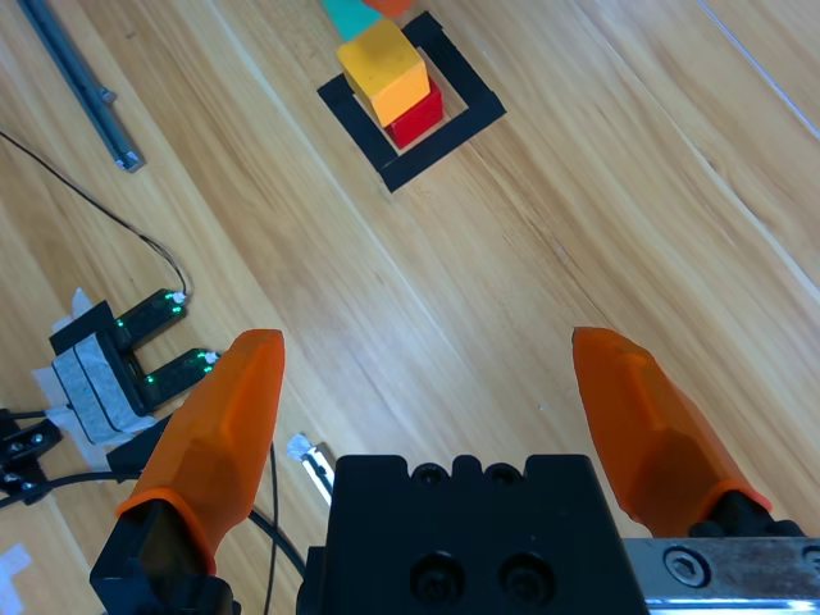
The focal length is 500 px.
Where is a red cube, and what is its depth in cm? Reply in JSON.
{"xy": [417, 118], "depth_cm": 34.4}
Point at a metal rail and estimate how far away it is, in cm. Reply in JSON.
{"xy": [77, 83], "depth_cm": 38.9}
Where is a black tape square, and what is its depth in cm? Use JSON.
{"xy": [464, 126], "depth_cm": 36.5}
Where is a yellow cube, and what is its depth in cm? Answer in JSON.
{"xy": [382, 65], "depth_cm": 29.9}
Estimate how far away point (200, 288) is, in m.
0.379
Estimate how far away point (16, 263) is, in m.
0.399
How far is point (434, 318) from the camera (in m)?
0.356
